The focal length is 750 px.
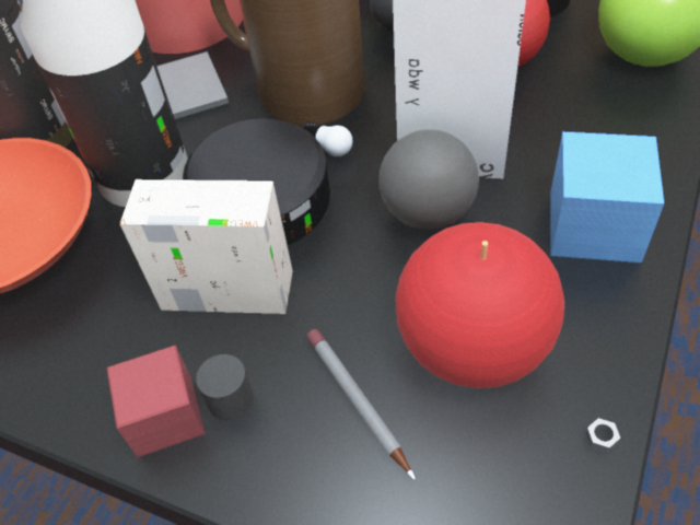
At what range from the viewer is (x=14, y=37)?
445 mm

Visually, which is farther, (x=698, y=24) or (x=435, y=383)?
(x=698, y=24)

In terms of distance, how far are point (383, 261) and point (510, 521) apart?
0.522 ft

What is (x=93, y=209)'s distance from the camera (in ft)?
1.552

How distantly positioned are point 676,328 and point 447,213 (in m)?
1.195

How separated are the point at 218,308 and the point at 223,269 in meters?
0.038

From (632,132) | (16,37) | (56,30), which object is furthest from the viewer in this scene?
(632,132)

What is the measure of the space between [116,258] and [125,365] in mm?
106

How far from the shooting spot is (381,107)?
20.17 inches

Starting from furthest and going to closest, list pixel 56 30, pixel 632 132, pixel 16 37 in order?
pixel 632 132 > pixel 16 37 > pixel 56 30

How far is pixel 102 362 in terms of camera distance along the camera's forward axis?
0.402 metres

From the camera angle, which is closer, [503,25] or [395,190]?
[503,25]

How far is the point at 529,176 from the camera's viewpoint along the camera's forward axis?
18.23 inches

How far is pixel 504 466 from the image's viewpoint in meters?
0.351

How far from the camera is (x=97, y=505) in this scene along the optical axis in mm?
1313

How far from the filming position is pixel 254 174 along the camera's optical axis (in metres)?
0.432

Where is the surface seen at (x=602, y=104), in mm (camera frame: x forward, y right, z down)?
(498, 168, -105)

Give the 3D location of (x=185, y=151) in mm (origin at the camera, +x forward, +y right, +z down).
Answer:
(487, -107, -72)

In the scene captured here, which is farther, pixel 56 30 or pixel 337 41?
pixel 337 41

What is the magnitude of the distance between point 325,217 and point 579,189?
0.150 meters

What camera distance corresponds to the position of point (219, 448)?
367 millimetres

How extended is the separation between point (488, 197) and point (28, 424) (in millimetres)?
286

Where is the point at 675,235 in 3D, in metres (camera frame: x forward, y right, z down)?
(0.427, 0.185, -0.015)
